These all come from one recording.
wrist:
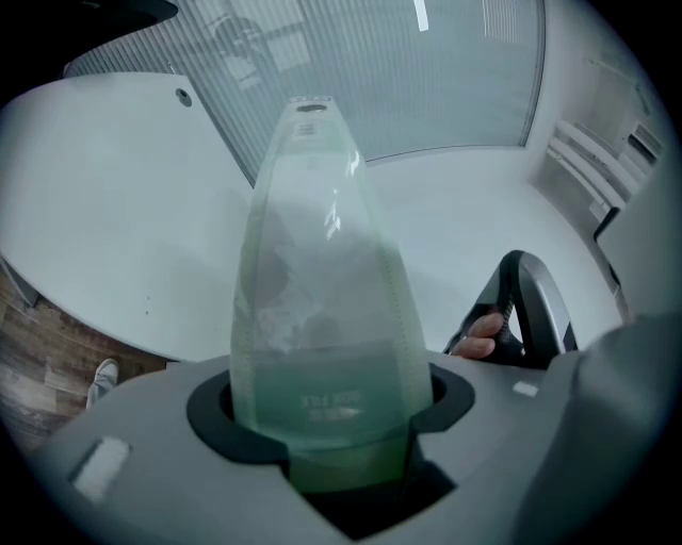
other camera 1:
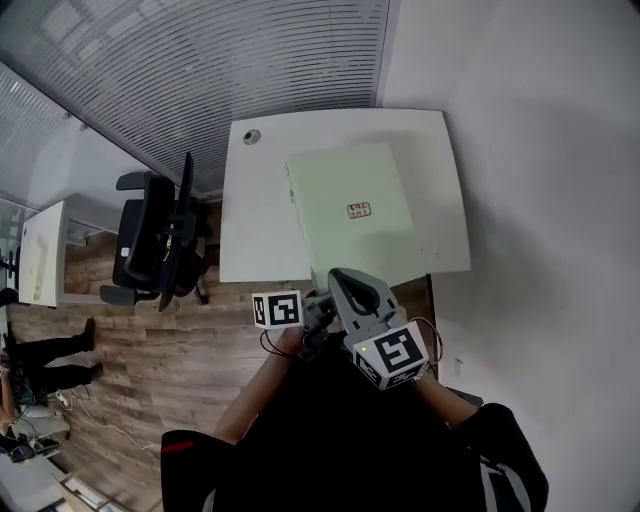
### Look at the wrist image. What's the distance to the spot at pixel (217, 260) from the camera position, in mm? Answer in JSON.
{"value_mm": 310}

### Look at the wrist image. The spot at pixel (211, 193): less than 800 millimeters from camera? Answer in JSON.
{"value": true}

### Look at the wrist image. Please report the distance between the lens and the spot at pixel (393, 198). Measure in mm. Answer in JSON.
{"value_mm": 779}

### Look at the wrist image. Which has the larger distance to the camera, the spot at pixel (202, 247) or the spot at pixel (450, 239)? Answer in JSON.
{"value": "spot at pixel (450, 239)"}

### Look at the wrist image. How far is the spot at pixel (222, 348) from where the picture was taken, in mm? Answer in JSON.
{"value_mm": 244}

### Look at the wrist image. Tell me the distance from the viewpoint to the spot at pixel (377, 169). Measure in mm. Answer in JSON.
{"value_mm": 634}

